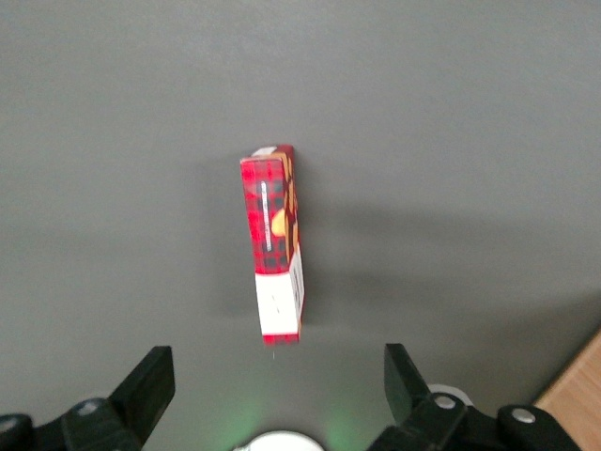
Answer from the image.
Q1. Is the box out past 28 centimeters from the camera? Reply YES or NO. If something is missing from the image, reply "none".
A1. YES

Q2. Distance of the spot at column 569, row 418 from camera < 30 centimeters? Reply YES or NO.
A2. NO

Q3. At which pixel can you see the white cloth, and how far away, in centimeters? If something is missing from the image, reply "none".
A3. none

